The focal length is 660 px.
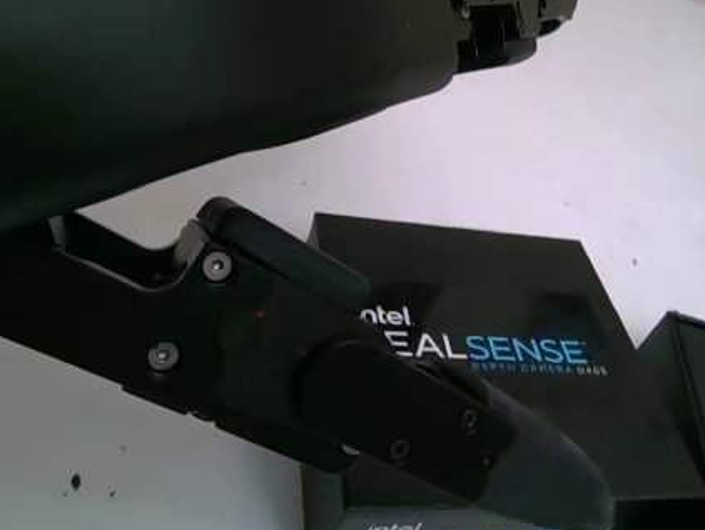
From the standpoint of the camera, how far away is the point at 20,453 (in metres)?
0.172

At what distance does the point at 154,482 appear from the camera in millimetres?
174

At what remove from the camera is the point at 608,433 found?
15.7 cm

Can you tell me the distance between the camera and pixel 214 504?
17.3 centimetres

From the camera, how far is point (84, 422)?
179mm

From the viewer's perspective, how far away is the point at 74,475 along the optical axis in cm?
17.2

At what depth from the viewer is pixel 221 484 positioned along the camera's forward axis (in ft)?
0.577

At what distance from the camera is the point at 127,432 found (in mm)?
179

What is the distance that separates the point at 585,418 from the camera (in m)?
0.158
